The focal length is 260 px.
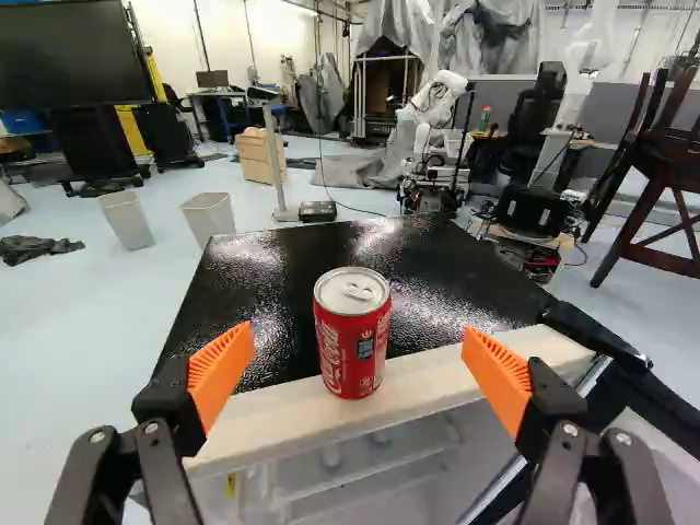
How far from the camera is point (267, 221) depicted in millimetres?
2481

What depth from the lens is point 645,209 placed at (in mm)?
1347

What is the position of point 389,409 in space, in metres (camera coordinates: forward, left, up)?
(0.223, -0.025, -0.116)

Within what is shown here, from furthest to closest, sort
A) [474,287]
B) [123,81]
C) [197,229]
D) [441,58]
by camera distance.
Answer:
[441,58]
[123,81]
[197,229]
[474,287]

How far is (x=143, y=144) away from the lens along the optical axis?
13.083 feet

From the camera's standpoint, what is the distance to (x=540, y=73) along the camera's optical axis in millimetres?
1824

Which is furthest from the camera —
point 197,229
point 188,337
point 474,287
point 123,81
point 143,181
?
point 143,181

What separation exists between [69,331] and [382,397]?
6.121ft

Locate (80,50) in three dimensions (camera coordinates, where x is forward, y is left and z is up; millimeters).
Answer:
(2272, 2603, 2076)

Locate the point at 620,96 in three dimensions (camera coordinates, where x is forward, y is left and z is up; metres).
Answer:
(2.276, -2.354, 1.604)

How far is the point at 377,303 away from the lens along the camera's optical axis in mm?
179

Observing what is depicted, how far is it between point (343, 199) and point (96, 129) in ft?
9.497

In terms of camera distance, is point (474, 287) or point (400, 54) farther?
point (400, 54)

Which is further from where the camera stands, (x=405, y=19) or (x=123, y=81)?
(x=405, y=19)

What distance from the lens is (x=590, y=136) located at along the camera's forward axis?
231.9 centimetres

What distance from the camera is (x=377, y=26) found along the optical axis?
3958 millimetres

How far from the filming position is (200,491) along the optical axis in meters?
0.229

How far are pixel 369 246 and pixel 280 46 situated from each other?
28.303 ft

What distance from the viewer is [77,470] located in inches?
3.30

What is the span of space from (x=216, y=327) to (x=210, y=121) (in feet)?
24.443

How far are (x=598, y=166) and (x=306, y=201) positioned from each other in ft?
9.386

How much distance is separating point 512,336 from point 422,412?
0.134 meters

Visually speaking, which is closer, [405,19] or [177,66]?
[405,19]
